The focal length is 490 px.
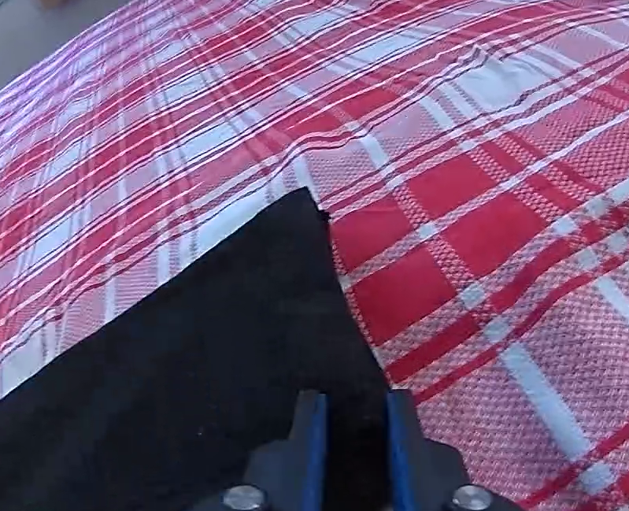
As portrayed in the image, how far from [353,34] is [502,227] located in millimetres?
354

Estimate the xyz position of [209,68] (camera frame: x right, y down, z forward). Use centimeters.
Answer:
(-12.4, -21.9, 52.8)

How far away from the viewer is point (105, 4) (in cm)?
191.0

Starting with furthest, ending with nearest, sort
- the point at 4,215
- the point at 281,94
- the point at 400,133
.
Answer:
the point at 4,215 > the point at 281,94 > the point at 400,133

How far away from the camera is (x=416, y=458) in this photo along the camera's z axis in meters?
0.09

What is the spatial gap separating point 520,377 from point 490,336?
0.056 feet

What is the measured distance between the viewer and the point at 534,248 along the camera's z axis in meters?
0.15

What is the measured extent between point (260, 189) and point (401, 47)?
19.6 cm

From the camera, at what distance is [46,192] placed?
47.2 centimetres

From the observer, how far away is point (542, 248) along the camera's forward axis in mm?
145

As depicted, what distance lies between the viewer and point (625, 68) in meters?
0.20

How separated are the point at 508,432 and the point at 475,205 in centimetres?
9.1

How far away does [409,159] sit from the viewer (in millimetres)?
223

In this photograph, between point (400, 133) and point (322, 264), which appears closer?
point (322, 264)

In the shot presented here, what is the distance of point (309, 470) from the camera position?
0.279 feet

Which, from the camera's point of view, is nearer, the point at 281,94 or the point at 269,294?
the point at 269,294

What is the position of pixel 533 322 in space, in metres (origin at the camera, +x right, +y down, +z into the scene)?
(0.065, 0.020, 0.133)

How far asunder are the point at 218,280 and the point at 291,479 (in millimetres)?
110

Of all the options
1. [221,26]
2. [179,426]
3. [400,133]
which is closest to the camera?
[179,426]

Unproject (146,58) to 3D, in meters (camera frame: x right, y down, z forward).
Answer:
(-0.261, -0.301, 0.668)

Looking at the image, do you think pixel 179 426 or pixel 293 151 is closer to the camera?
pixel 179 426

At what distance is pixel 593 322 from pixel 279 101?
320mm

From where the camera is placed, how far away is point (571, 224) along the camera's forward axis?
14.4 cm
